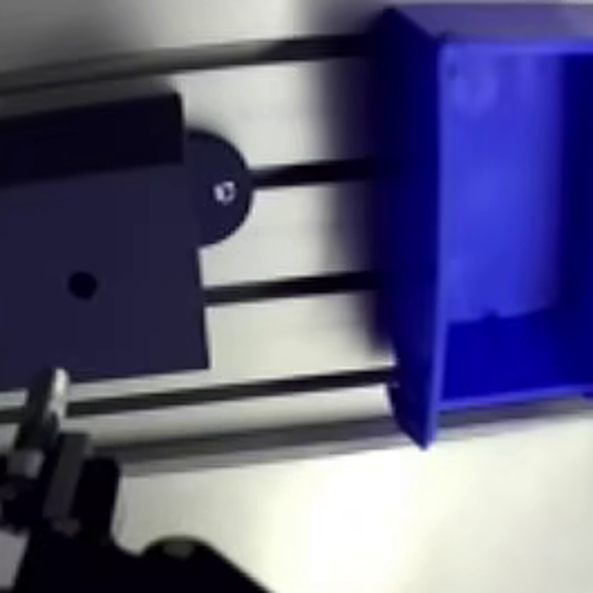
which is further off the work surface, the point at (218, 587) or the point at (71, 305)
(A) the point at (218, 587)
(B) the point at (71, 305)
A
